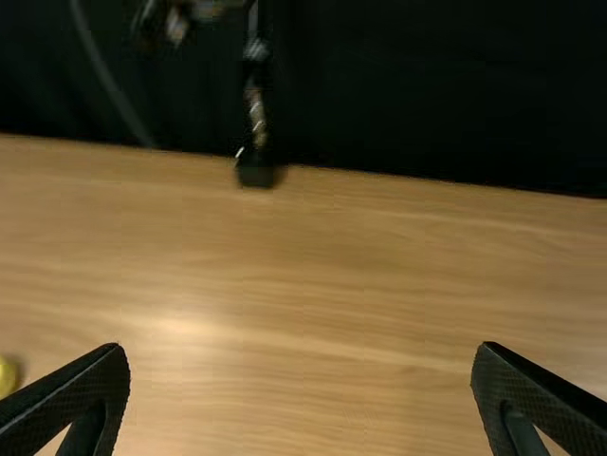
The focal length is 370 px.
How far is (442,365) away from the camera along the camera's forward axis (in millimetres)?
347

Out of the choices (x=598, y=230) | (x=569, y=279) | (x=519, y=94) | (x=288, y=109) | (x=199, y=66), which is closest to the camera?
(x=569, y=279)

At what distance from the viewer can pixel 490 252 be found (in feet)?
1.36

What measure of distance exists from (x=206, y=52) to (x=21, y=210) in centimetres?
32.1

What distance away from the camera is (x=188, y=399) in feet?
1.10

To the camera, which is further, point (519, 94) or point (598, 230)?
point (519, 94)

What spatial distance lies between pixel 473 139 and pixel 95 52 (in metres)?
0.57

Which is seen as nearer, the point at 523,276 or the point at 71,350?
the point at 71,350

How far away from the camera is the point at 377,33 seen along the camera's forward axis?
1.494 ft

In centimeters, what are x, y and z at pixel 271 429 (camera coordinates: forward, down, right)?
(32.0, 17.5, -2.2)

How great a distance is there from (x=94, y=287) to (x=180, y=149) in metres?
0.33

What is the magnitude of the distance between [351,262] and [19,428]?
0.37 meters

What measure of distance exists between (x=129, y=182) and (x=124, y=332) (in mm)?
213

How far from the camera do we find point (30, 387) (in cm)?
6.9

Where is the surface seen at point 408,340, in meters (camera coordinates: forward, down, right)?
(0.362, 0.109, 0.109)

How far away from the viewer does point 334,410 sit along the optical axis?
1.075 feet

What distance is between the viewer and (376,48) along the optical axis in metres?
0.47

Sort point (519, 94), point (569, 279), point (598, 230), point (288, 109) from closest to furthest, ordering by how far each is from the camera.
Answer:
point (569, 279)
point (598, 230)
point (519, 94)
point (288, 109)

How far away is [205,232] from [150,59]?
28.2 centimetres

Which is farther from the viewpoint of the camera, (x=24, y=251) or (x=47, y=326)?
(x=24, y=251)

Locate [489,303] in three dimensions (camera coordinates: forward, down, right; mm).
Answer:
(381, 77, 200)

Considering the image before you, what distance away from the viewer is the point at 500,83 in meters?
0.47

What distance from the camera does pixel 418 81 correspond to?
1.618 feet
